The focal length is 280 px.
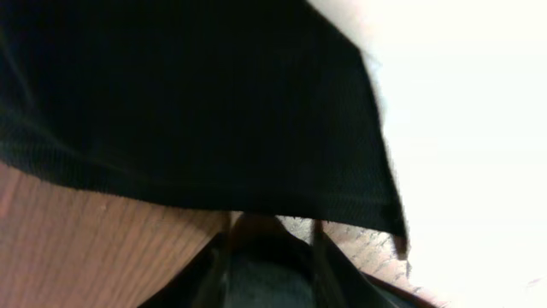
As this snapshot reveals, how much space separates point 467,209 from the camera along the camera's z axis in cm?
7.5

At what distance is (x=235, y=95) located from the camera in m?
0.067

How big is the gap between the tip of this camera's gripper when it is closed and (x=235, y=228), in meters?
0.015

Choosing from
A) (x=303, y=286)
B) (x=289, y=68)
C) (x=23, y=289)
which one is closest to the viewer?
(x=289, y=68)

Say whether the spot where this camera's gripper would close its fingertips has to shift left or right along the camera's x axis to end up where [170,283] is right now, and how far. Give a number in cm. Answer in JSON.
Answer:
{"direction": "left", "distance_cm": 2.2}

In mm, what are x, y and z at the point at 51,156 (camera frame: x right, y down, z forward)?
(-62, 1, 78)

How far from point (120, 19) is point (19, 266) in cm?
12.0

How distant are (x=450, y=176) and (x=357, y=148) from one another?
26 millimetres

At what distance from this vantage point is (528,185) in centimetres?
7.1

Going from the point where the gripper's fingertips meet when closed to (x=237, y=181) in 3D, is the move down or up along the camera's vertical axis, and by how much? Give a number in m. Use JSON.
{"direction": "up", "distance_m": 0.027}

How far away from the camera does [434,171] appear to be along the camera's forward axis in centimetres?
7.1

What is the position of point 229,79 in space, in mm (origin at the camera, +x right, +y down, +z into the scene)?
(-10, -17, 65)

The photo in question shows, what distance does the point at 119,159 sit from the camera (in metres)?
0.076

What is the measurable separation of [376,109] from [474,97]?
0.022 m

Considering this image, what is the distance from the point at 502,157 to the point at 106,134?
0.332 ft

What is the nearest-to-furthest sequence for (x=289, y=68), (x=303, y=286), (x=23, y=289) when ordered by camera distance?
(x=289, y=68)
(x=303, y=286)
(x=23, y=289)

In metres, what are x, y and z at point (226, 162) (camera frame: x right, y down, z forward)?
(-0.012, 0.003, 0.075)

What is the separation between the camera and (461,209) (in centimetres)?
7.5

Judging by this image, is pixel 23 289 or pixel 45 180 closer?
pixel 45 180

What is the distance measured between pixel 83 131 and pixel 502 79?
0.102 m

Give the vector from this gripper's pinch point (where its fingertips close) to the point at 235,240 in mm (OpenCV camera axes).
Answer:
(-12, -4, 1)

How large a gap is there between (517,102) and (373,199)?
0.130 ft

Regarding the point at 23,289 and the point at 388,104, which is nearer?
the point at 388,104

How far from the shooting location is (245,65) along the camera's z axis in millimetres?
64

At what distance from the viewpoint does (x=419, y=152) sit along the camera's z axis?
70mm

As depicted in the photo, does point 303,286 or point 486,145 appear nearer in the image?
point 486,145

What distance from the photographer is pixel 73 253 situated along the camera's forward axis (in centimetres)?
11.0
